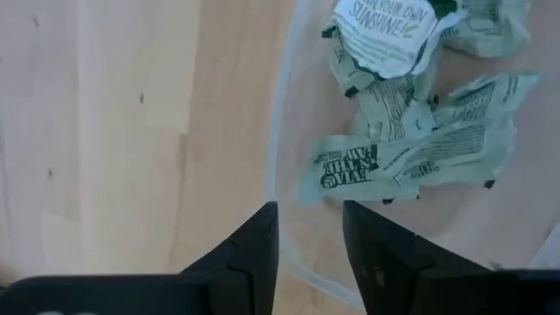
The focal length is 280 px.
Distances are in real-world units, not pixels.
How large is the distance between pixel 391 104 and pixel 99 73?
183 mm

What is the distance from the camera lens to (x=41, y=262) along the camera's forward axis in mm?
249

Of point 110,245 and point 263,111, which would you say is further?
point 110,245

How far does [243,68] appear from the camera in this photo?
153 millimetres

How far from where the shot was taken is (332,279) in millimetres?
160

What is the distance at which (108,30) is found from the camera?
177 mm

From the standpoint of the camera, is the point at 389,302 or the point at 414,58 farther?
the point at 414,58

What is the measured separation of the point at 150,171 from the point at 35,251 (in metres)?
0.163

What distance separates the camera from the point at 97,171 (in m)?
0.204

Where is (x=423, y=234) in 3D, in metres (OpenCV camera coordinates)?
(0.070, 0.037, 0.139)

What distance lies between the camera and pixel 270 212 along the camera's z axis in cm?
9.4

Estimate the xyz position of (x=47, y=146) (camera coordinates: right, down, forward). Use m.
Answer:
(-0.181, -0.011, 0.216)

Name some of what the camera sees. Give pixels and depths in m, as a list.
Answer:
- bin (278, 131): 0.153 m
- sachets (411, 152): 0.123 m

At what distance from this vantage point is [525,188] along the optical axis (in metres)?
0.122

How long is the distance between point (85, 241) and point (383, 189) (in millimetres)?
230

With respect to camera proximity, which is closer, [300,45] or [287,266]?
[300,45]

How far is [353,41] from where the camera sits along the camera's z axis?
11.0cm

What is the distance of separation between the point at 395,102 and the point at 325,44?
0.045 metres
